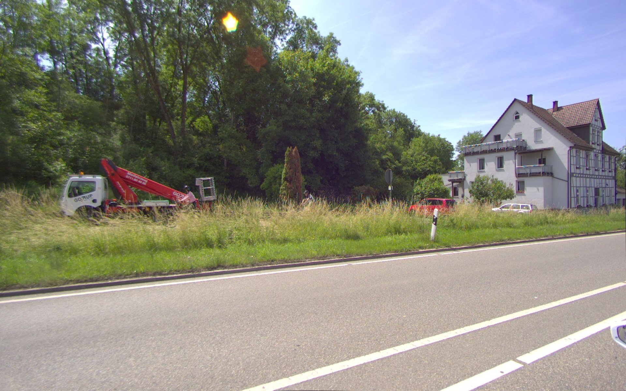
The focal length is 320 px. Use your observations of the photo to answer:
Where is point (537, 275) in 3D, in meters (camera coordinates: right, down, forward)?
(4.42, 1.48, 6.38)

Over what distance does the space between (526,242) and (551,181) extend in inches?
1334

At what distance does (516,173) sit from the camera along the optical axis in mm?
38577

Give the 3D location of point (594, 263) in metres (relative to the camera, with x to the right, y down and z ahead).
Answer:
(6.53, 1.47, 7.52)

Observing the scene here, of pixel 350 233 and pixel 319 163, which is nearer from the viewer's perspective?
pixel 350 233

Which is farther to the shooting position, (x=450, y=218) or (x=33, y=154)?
(x=33, y=154)

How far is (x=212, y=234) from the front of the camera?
27.5 feet

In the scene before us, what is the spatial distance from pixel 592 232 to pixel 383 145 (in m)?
46.8

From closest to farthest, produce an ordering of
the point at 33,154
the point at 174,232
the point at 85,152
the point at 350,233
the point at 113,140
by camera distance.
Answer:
the point at 174,232, the point at 350,233, the point at 33,154, the point at 85,152, the point at 113,140

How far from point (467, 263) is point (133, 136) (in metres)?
33.7

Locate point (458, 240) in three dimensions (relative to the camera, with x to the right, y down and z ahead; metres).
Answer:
(4.53, 1.29, 10.13)

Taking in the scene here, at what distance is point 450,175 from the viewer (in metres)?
48.5

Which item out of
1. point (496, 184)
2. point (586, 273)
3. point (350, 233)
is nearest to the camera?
point (586, 273)

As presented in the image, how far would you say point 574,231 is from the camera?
13.7m

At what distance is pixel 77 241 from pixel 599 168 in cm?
5674

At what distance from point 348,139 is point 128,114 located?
21.9 m

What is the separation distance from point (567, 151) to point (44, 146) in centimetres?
4919

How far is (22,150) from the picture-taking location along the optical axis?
67.1 feet

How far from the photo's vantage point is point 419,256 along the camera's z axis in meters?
8.08

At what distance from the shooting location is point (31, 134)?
73.8 ft

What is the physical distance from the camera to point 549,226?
44.6ft

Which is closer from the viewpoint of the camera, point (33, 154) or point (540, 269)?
point (540, 269)

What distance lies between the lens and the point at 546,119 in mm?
38968
